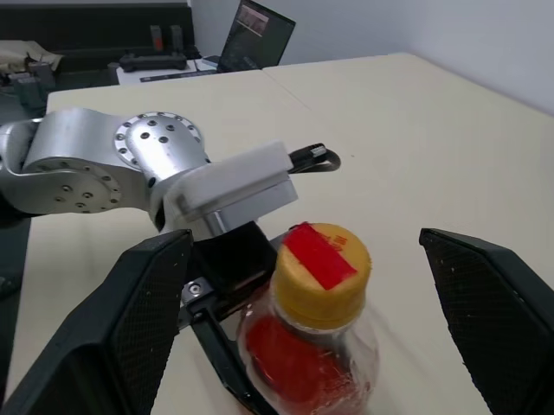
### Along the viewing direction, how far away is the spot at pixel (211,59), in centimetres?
112.2 centimetres

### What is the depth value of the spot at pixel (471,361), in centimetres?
7.8 centimetres

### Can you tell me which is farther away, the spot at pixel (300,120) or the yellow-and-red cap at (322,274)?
The spot at pixel (300,120)

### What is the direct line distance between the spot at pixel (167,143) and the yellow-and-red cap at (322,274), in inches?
5.8 inches

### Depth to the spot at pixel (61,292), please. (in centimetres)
28.2 centimetres

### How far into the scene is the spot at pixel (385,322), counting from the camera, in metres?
0.267 metres

